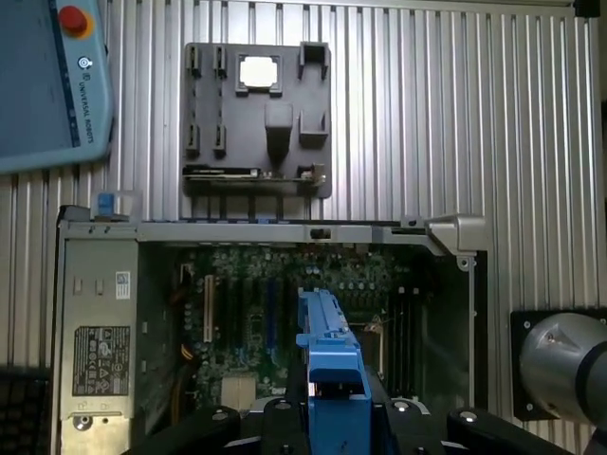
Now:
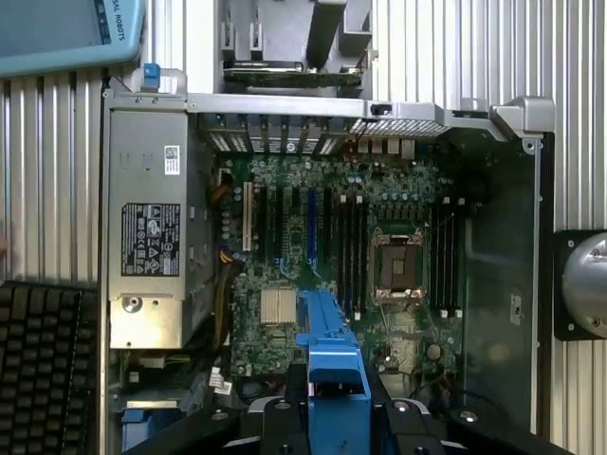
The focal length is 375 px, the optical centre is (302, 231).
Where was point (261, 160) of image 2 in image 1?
[223, 252]
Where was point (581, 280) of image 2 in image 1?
[536, 363]
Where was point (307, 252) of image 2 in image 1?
[267, 340]
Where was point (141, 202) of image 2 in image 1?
[93, 325]
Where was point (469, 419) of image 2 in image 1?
on the gripper
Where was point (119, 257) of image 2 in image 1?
[71, 378]
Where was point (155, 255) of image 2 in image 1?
[105, 375]
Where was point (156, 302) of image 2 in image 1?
[105, 420]
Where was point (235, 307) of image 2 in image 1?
[197, 395]
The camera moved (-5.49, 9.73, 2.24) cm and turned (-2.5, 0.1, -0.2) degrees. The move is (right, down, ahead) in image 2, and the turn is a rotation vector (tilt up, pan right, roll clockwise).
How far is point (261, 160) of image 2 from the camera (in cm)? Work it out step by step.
Match in image 1: (223, 252)
Lens distortion: small
With the camera's turn undone = (223, 252) rotated by (2.5, -0.1, 0.2) degrees = (222, 235)
Parallax in y = 235 − 160 = 75 px
Pixels from centre = 235 − 231 = 4 px
Depth = (focal length × move down − pixels from centre × move ahead) ÷ parallax = (375 × 9.73 − 4 × 2.24) ÷ 75 = (3648.75 − 8.96) ÷ 75 = 3639.79 ÷ 75 = 48.5 cm
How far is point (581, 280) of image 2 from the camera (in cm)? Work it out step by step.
Match in image 1: (536, 363)
Lens distortion: small
With the camera's turn undone = (536, 363) rotated by (2.5, -0.1, 0.2) degrees = (531, 346)
Parallax in y = 346 − 280 = 66 px
Pixels from centre = 346 − 231 = 115 px
Depth = (focal length × move down − pixels from centre × move ahead) ÷ parallax = (375 × 9.73 − 115 × 2.24) ÷ 66 = (3648.75 − 257.6) ÷ 66 = 3391.15 ÷ 66 = 51.4 cm
